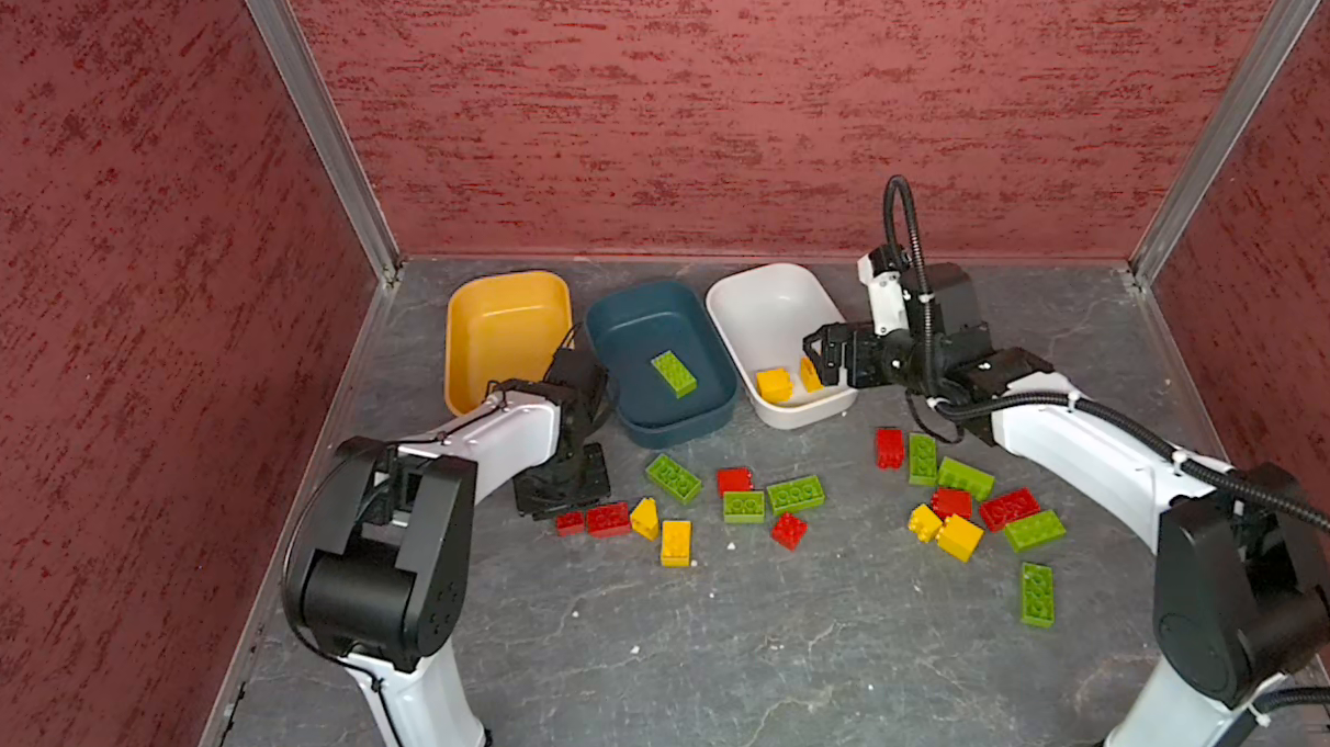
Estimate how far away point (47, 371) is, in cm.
65.2
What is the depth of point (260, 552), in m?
0.95
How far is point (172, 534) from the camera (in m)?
0.80
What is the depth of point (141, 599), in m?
0.76
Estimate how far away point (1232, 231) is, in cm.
108.2
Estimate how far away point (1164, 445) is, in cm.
54.8
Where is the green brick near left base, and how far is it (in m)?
(682, 383), 1.074 m
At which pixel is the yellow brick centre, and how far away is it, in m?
(774, 385), 1.053 m
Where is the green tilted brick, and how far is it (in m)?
(664, 470), 0.988 m
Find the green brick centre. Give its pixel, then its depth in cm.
(806, 493), 96.5 cm
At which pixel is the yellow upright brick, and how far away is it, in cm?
(676, 536), 93.9 cm
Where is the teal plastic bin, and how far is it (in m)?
(631, 326), 1.144 m
